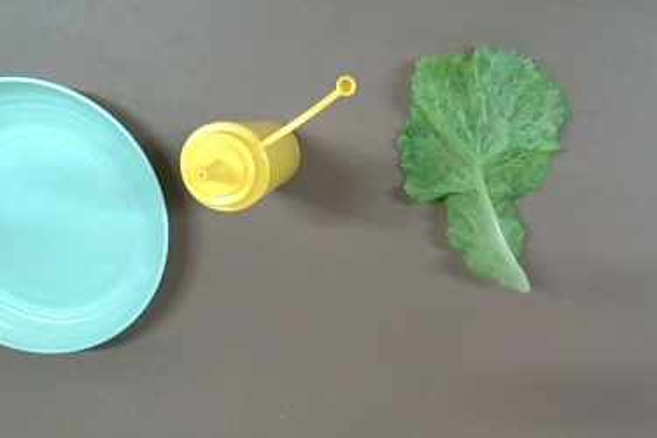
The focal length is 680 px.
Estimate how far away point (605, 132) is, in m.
0.483
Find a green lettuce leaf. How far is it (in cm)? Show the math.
Position in the image: (480, 141)
Opposite edges: (455, 247), (501, 50)
Size in pixels = √((501 − 455)² + (247 − 50)²) = 202 px
Actual size ≈ 13.8 cm
Distance from the camera = focal length × actual size / size in pixels = 680 × 13.8 / 202 = 46.5 cm
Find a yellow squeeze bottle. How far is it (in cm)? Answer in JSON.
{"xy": [235, 162], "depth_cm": 34.6}
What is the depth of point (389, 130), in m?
0.487
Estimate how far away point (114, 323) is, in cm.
50.5
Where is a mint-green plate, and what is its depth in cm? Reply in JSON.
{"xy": [28, 205], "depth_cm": 49.6}
